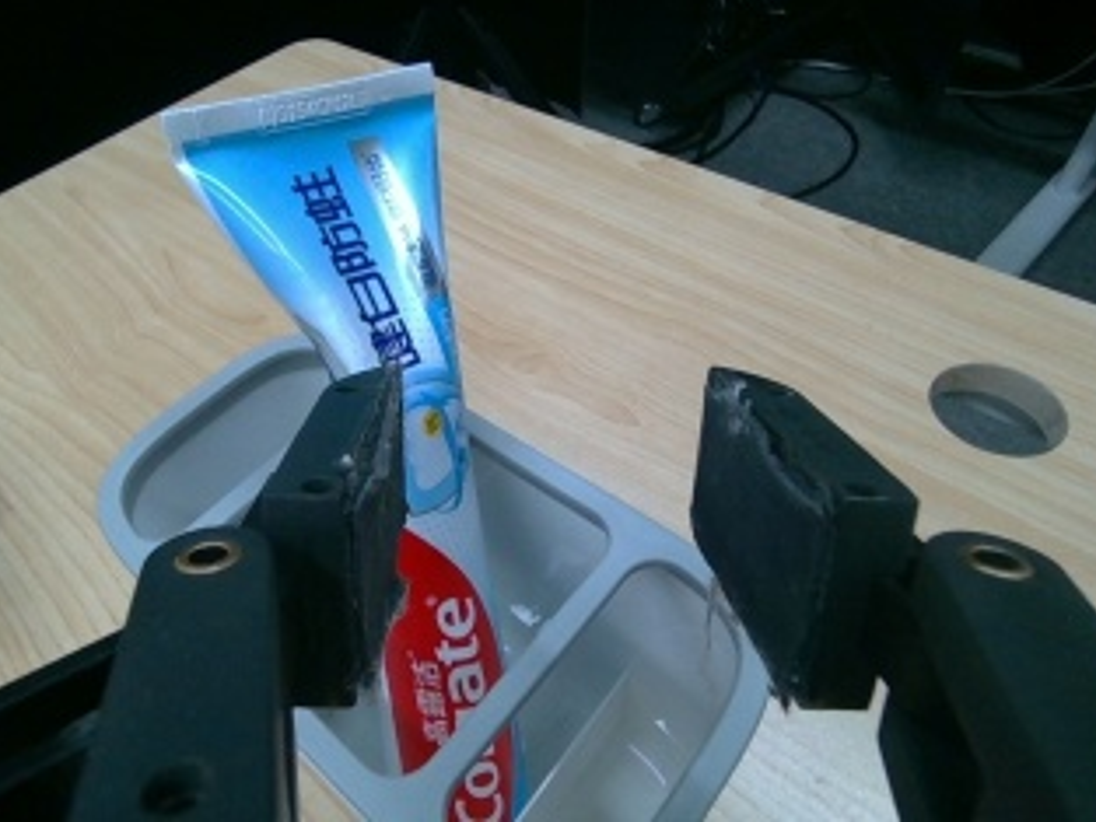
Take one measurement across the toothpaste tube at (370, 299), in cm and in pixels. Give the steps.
True size ≈ 12.6 cm
Edges: (294, 92), (500, 650)
Size in the image = sqrt((500 - 294)^2 + (650 - 92)^2) = 595 px
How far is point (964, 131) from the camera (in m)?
1.528
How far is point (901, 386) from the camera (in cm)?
31.8
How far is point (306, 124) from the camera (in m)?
0.143
